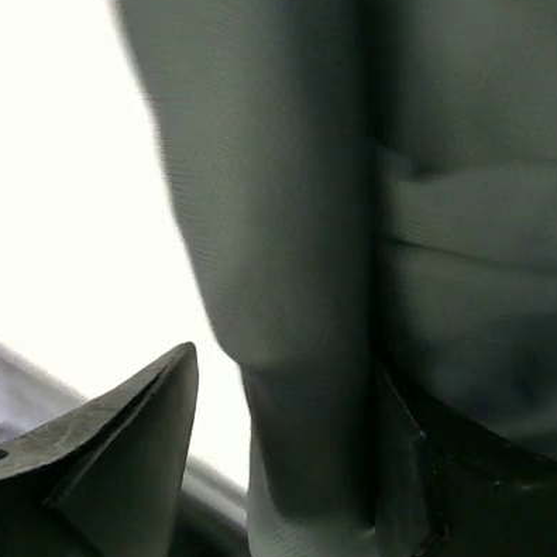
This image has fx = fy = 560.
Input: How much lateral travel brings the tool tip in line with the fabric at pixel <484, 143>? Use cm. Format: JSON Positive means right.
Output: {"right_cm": 3.9}
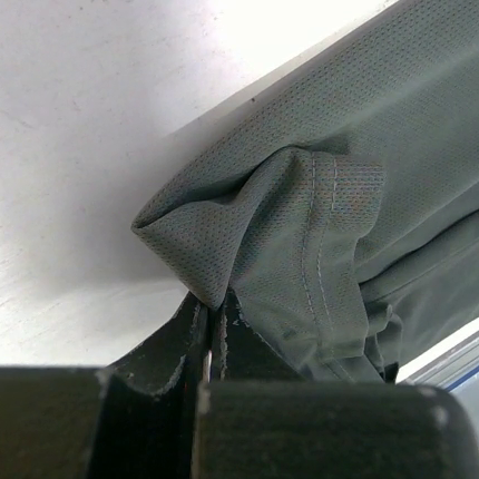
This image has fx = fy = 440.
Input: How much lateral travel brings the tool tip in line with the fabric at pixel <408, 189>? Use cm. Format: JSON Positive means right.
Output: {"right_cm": 7.2}
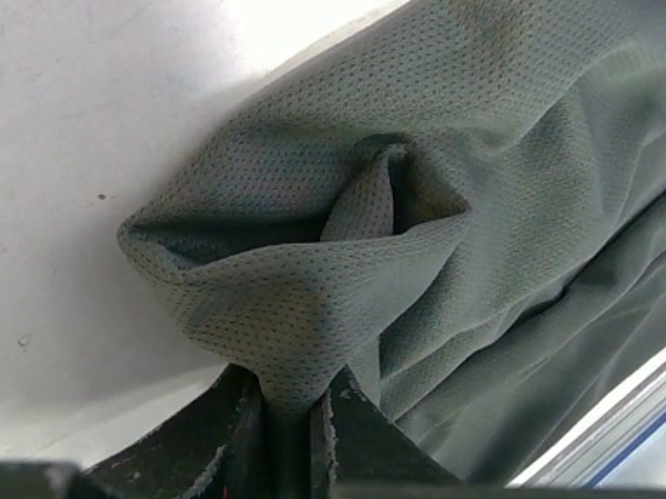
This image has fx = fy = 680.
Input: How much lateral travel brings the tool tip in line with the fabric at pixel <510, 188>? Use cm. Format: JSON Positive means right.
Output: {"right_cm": 4.9}
